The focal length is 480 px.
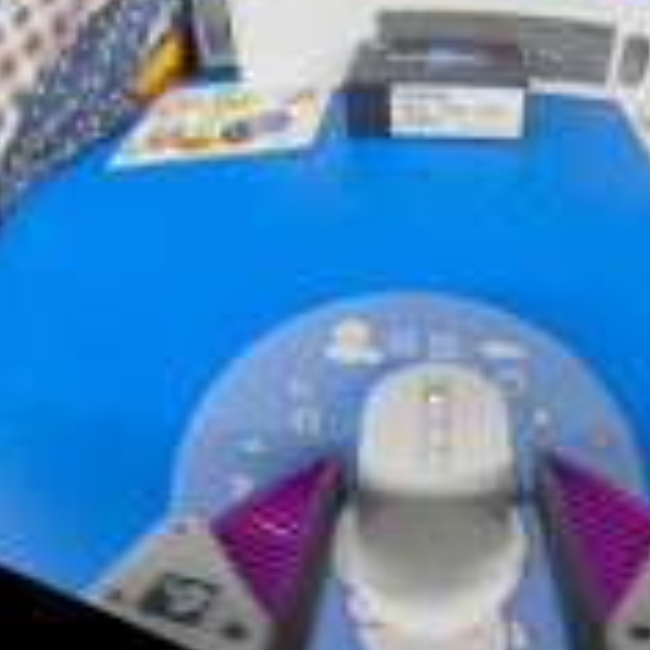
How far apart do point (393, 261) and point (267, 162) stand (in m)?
0.15

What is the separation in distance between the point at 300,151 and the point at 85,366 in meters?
0.23

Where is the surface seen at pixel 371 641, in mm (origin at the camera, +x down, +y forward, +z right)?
(126, 160, 10)

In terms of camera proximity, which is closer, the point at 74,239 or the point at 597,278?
the point at 597,278

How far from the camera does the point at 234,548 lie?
10.5 cm

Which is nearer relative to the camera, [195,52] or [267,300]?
[267,300]

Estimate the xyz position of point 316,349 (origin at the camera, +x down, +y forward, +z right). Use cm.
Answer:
(1.3, 25.1, -0.5)

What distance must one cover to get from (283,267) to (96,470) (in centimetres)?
16.7

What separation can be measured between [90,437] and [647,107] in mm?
532

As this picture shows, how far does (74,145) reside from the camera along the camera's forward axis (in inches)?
16.91

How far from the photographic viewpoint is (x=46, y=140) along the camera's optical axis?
40.8 centimetres

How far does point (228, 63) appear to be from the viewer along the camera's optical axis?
0.49 metres

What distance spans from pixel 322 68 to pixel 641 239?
0.33 meters

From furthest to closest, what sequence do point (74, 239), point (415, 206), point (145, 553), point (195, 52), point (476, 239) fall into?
point (195, 52)
point (74, 239)
point (415, 206)
point (476, 239)
point (145, 553)

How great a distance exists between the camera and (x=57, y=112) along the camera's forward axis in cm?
39.9

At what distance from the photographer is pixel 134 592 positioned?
0.08 m

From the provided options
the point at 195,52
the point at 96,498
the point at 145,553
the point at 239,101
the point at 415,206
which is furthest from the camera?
the point at 195,52

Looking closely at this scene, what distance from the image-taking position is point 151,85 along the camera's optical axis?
469 mm

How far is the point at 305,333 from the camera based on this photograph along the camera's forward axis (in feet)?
0.85

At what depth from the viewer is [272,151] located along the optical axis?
379 mm

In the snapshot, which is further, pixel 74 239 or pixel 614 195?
pixel 74 239

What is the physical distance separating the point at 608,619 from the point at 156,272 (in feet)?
1.01

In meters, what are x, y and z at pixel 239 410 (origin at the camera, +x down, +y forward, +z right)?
(0.043, 0.236, -0.044)
